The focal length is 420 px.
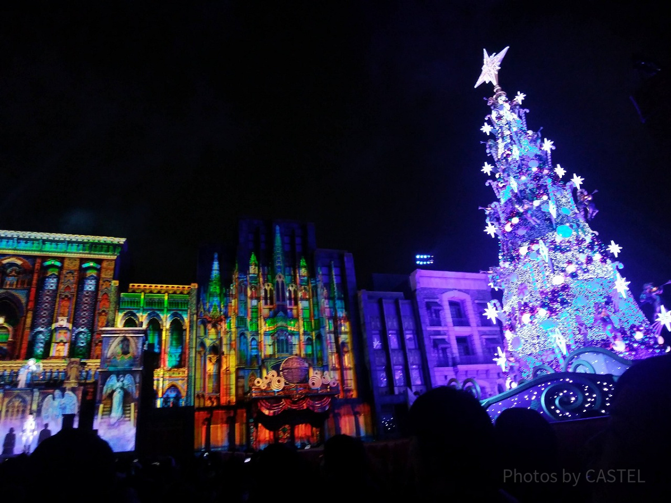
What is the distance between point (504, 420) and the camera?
3.81m

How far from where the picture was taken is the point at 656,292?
1814cm

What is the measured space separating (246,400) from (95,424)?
1164 cm

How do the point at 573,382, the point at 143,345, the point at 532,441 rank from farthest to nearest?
the point at 143,345, the point at 573,382, the point at 532,441

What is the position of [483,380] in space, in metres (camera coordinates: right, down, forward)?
(13.29, 11.63, 37.78)

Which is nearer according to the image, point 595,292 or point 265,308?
point 595,292

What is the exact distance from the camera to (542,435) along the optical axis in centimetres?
360

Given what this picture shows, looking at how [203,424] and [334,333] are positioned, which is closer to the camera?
[203,424]

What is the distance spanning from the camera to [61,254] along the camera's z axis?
112 ft

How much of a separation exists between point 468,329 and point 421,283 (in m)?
6.16

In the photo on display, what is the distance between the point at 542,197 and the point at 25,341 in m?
35.9

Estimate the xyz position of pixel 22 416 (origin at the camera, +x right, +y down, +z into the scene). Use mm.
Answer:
(-20359, 10733, 27312)

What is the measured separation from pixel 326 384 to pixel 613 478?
3340 cm

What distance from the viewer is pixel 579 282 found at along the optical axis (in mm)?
17797

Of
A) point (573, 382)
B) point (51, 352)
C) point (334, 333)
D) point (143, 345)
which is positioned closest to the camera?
point (573, 382)

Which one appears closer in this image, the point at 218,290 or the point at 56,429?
the point at 56,429

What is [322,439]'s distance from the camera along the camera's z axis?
106 feet

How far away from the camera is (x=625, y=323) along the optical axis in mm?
17125

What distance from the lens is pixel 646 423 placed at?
1599 mm

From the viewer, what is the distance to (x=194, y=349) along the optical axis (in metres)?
33.9

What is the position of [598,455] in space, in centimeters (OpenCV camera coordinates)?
(126, 98, 202)

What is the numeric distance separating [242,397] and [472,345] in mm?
21551

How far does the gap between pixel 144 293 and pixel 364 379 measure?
67.0ft
